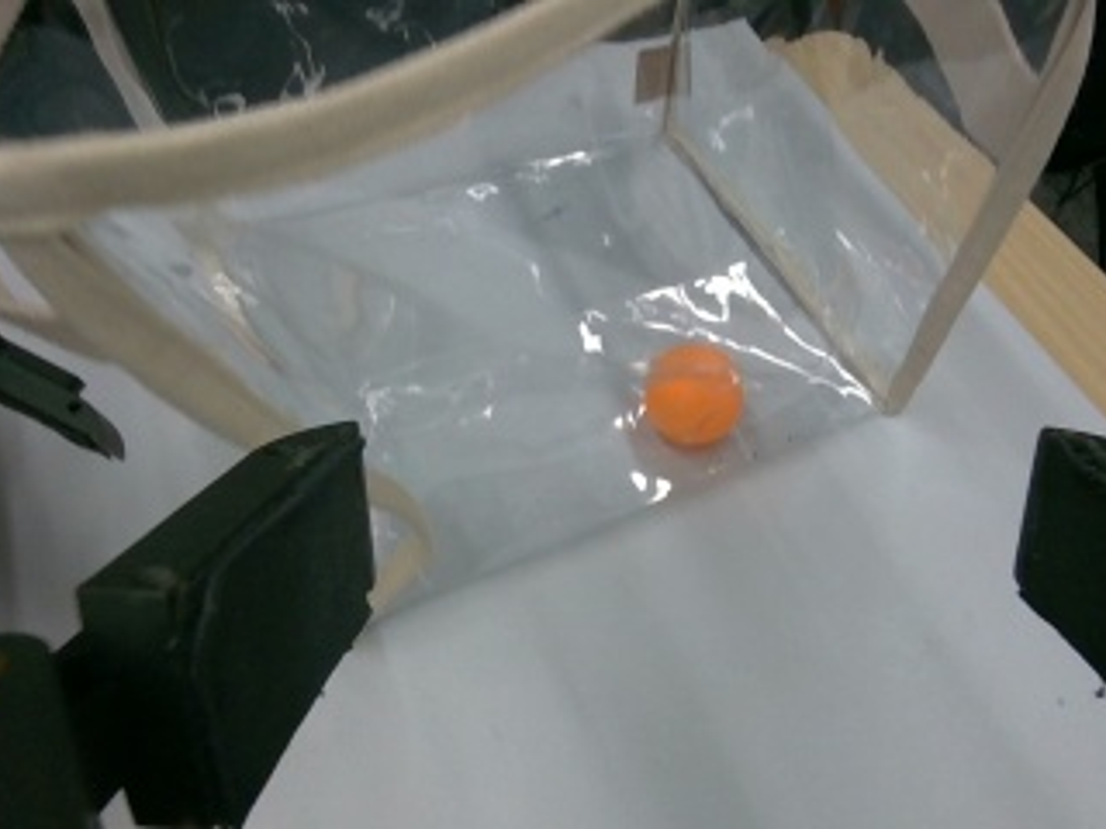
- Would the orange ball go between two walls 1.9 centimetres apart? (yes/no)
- No.
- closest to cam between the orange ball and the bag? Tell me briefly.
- I'd say the orange ball.
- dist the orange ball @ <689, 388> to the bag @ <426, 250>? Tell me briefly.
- ~15.1 centimetres
